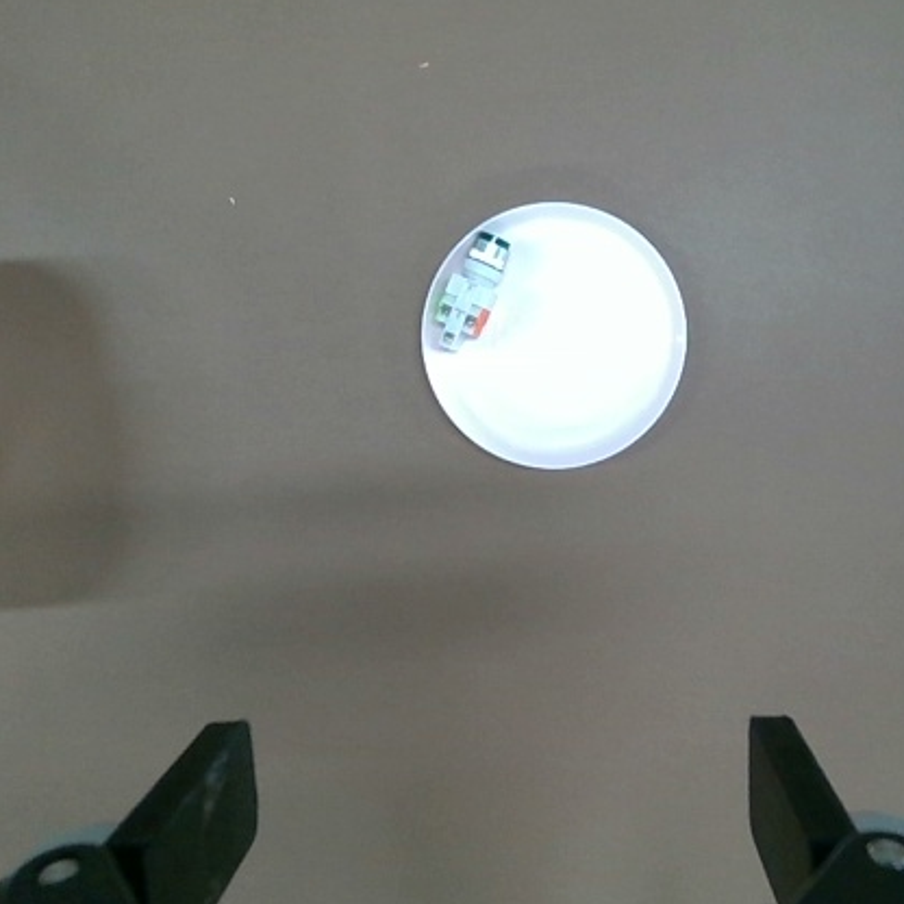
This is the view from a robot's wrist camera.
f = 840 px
Operator: What side-to-side motion aligns the claw with the plate near [568, 372], in cm? Answer in JSON. Positive means right.
Robot: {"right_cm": 2.3}
Operator: how far do the fingers have to go forward to get to the plate near [568, 372]
(Unit: cm) Answer in JSON.
Robot: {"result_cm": 44.4}
